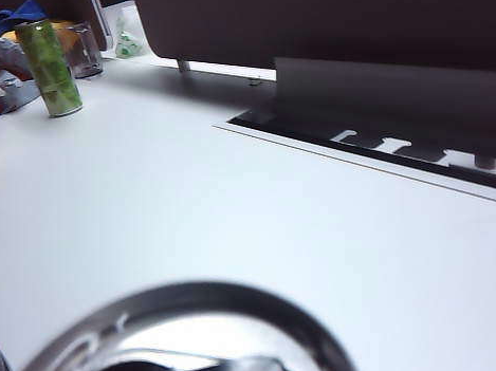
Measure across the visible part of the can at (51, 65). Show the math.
Real span ≈ 5.2 cm
Edges: (33, 73), (64, 61)
Span in pixels = √((64 - 33)² + (73 - 61)²) = 33 px
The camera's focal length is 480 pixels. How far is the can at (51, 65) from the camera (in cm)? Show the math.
Depth = focal length · real span / span in pixels = 480 · 5.2 / 33 = 75.6 cm
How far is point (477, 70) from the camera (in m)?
0.43
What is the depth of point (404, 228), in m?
0.34
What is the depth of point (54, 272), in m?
0.38
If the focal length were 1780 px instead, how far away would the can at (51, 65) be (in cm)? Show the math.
Depth = focal length · real span / span in pixels = 1780 · 5.2 / 33 = 280.5 cm
